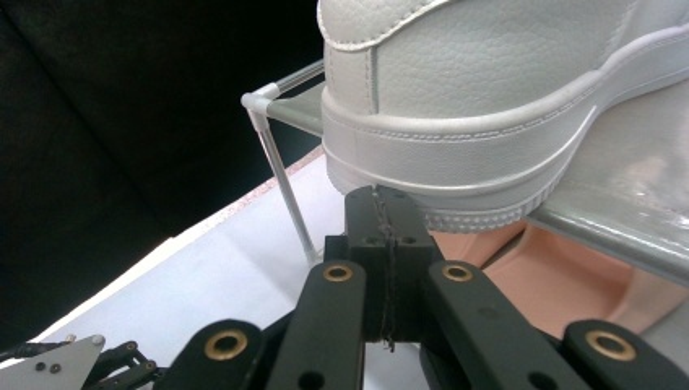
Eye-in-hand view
Query: Compare the spot at column 572, row 135 with the spot at column 528, row 358: which one is closer to the camera?
Result: the spot at column 528, row 358
Query: Estimate depth: the shoe located at column 488, row 90. (in millimetres)
Result: 83 mm
Query: Depth to the spot at column 99, row 153, please. (in millimetres)
Result: 998 mm
Query: Work out how far the spot at column 156, row 244 is from the camera's viewpoint. (in millimetres)
Result: 1190 mm
Query: Report the depth value at the spot at column 359, row 268. (in millimetres)
Result: 73 mm
Query: Please tell me the depth of the spot at column 36, row 44 as seen from the camera. (in millimetres)
Result: 846 mm
Query: From where this photo was taken, how far away is the spot at column 127, row 333? (in millimetres)
Result: 367 mm
